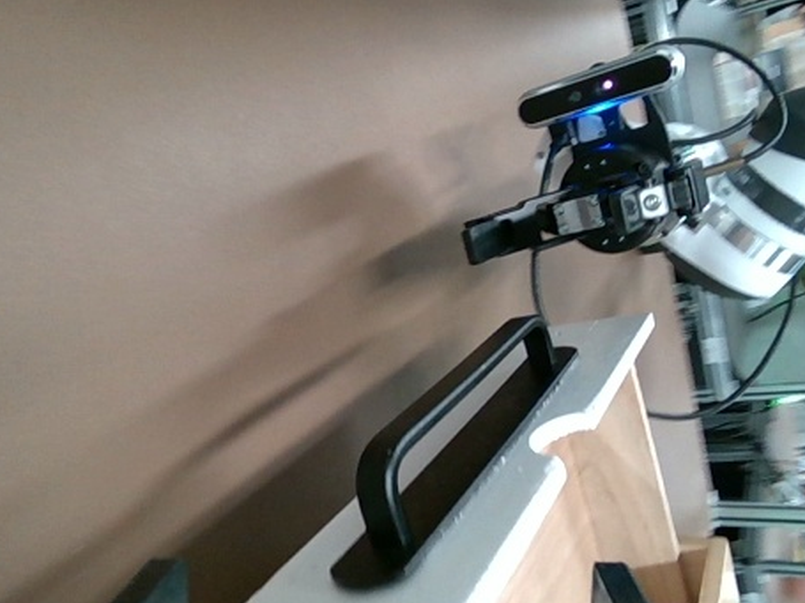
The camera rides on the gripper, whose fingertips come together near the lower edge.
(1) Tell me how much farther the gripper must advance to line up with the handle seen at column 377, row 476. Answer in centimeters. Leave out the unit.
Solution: 6.7
